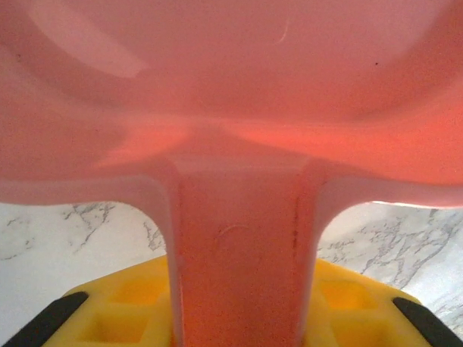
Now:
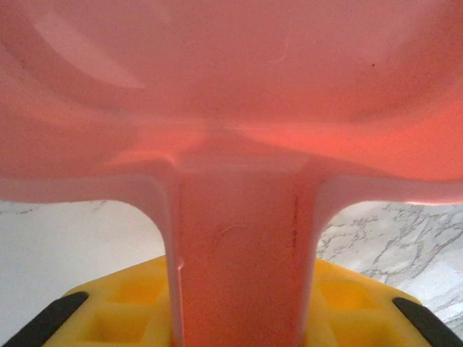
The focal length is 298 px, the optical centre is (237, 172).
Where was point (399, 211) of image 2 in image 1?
[375, 232]
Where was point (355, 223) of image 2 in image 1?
[332, 247]
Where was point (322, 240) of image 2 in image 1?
hidden
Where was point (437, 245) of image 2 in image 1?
[418, 260]
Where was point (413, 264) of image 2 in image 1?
[396, 278]
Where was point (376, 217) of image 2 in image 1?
[353, 240]
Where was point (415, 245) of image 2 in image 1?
[396, 261]
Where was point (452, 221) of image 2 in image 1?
[430, 238]
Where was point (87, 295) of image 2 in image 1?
on the gripper
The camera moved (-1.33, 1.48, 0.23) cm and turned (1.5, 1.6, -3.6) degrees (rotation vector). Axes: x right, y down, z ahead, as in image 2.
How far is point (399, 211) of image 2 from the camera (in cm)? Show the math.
Same point in image 1: (375, 232)
Lens distortion: small
Without the rotation = (375, 232) rotated by (-1.5, -1.6, 3.6) degrees = (362, 248)
Disparity in x = 362 - 399 = -37 px
Pixels from centre = 362 - 237 = 125 px
Depth = (focal length * move right - pixels from centre * move ahead) / disparity = (298 * (-1.33) - 125 * 0.23) / (-37) = (-396.34 - 28.75) / (-37) = -425.09 / (-37) = 11.5 cm
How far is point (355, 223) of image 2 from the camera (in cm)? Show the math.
Same point in image 1: (332, 247)
Lens distortion: small
Without the rotation = (332, 247) rotated by (-1.5, -1.6, 3.6) degrees = (318, 260)
Disparity in x = 318 - 355 = -37 px
Pixels from centre = 318 - 237 = 81 px
Depth = (focal length * move right - pixels from centre * move ahead) / disparity = (298 * (-1.33) - 81 * 0.23) / (-37) = (-396.34 - 18.63) / (-37) = -414.97 / (-37) = 11.2 cm
